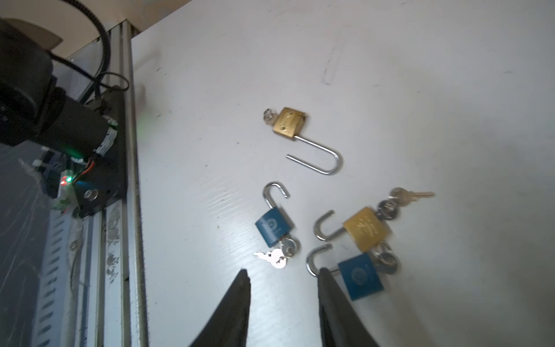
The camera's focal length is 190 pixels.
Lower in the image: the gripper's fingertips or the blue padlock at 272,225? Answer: The gripper's fingertips are lower in the image.
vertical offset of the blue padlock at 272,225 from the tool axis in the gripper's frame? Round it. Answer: You'd move 3 cm down.
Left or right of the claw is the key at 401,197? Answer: Should be right.
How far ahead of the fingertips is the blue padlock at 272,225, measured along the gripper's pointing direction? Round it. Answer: 7 cm.
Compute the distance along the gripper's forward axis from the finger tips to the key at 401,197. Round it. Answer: Looks like 7 cm.
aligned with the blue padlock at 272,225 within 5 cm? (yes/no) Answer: yes
